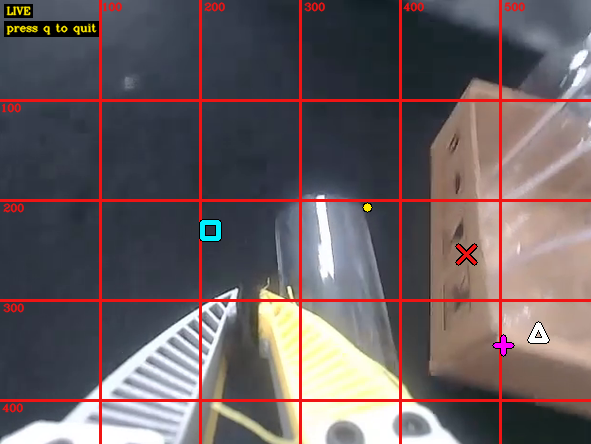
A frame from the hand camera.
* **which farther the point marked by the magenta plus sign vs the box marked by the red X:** the box marked by the red X
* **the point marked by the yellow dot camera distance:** 10 inches
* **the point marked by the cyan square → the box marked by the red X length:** 5 inches
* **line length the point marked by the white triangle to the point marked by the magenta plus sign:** 3 inches
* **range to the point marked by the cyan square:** 9 inches
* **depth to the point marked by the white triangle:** 9 inches
